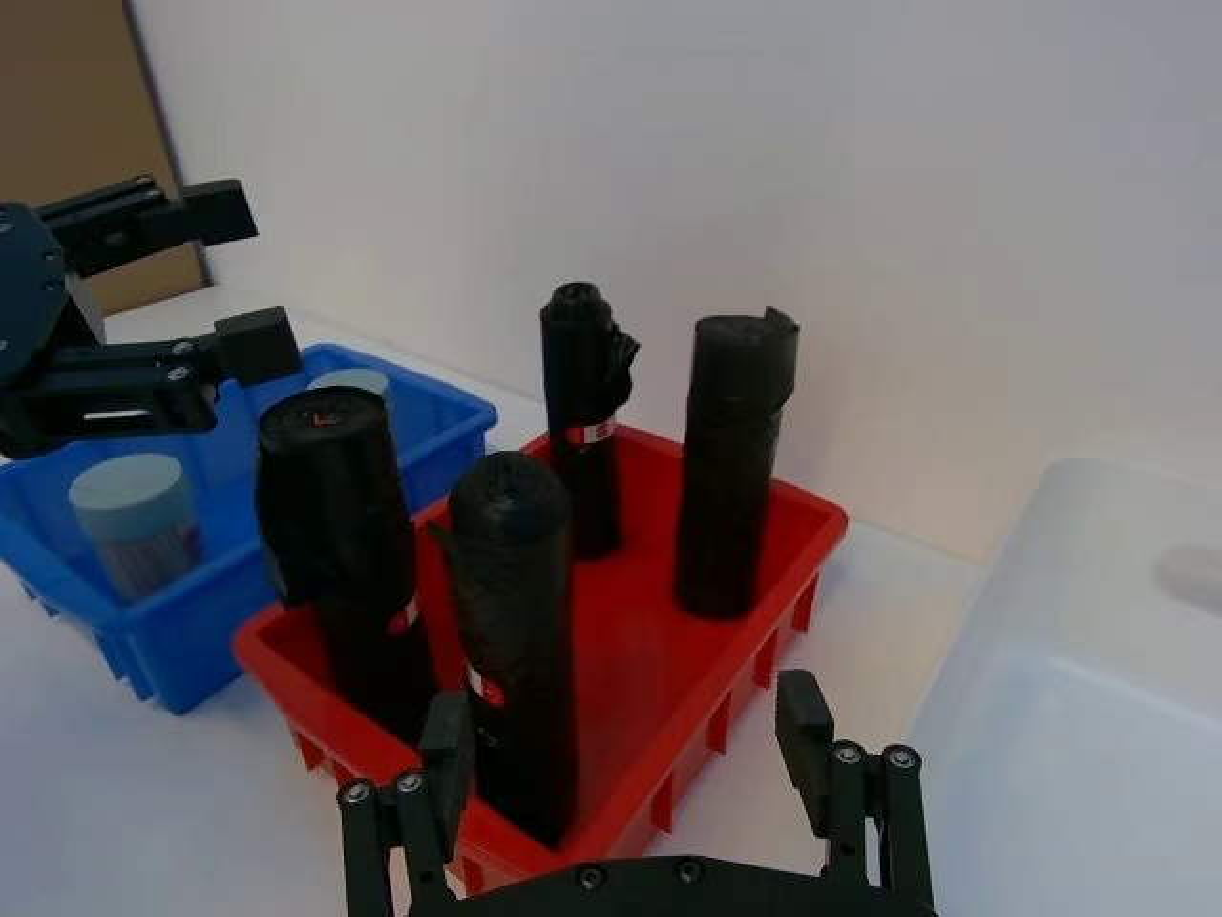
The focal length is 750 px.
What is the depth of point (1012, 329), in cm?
38.7
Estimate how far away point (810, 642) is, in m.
0.41
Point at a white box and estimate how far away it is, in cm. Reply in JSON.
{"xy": [1012, 612], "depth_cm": 37.8}
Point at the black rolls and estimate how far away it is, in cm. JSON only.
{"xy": [518, 633], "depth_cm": 24.0}
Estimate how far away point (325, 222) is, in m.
0.69
